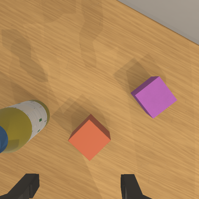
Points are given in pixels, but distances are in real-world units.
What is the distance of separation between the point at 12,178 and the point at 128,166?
0.590 ft

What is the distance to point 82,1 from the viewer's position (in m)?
0.272

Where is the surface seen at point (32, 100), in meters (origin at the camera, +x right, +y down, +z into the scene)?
(-0.095, 0.001, 0.277)

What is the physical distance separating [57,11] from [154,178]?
0.287m

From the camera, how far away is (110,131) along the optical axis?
0.293 metres

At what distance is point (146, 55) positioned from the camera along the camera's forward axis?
280 mm

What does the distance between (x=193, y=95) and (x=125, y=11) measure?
15.8 cm

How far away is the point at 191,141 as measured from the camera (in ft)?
0.963

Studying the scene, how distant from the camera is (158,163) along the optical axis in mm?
298

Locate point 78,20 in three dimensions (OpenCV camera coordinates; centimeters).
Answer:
(-3.0, -11.1, 27.5)

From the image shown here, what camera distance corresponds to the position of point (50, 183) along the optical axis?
0.992 feet

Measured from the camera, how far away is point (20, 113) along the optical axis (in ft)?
0.680

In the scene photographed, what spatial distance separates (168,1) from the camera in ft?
2.766

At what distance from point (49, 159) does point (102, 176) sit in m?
0.086
